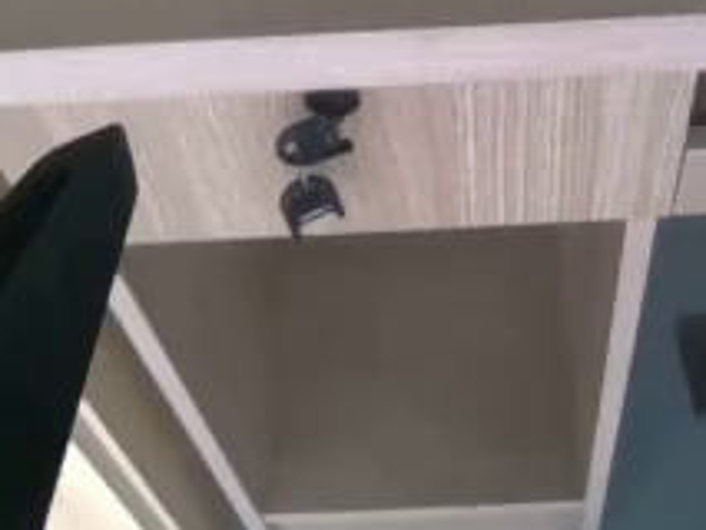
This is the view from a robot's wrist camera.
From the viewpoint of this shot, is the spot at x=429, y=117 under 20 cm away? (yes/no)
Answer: No.
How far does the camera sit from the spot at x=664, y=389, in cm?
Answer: 111.8
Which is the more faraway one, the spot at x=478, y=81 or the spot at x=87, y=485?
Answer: spot at x=87, y=485
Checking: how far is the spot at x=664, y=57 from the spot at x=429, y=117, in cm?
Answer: 10.1
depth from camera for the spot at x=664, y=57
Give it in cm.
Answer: 42.6
